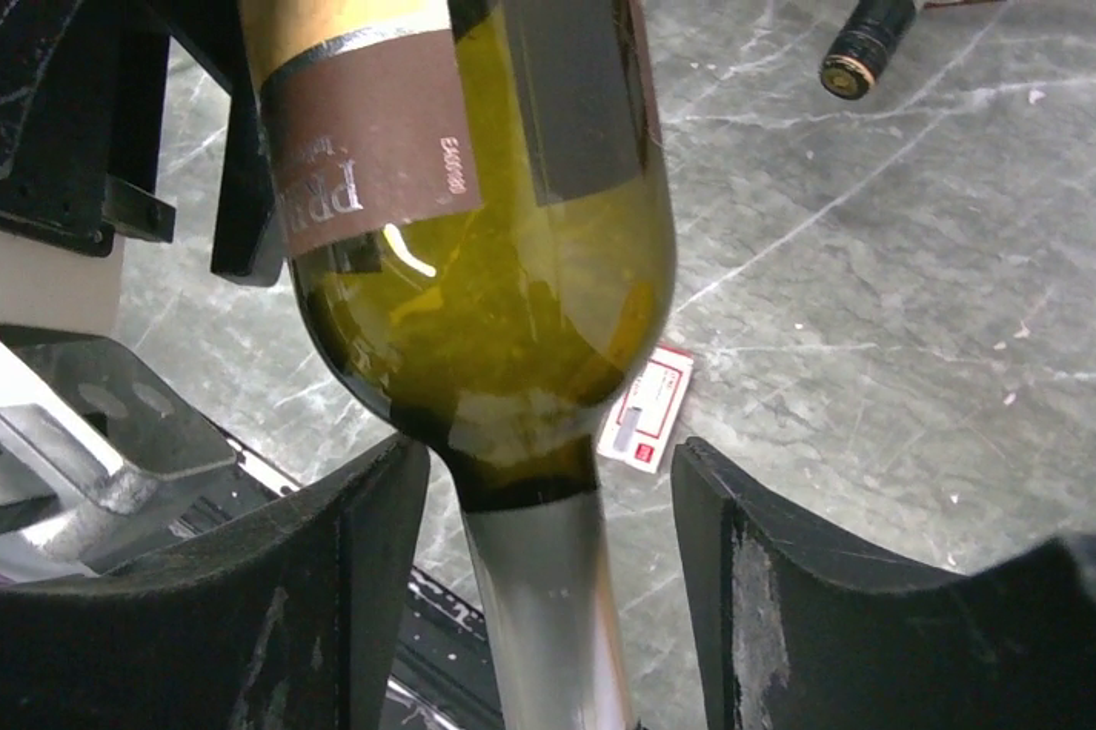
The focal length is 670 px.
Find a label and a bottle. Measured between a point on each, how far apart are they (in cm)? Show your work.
Label: pixel (643, 415), depth ≈ 39.2 cm
Bottle: pixel (461, 119), depth ≈ 10.1 cm
Gap across the image ≈ 8.8 cm
Depth gap = 39.2 - 10.1 = 29.1 cm
Total distance = √(gap across the image² + depth gap²) = √(8.8² + 29.1²) = 30.4 cm
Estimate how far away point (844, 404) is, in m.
0.397
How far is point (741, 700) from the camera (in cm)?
8.2
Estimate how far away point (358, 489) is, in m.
0.105
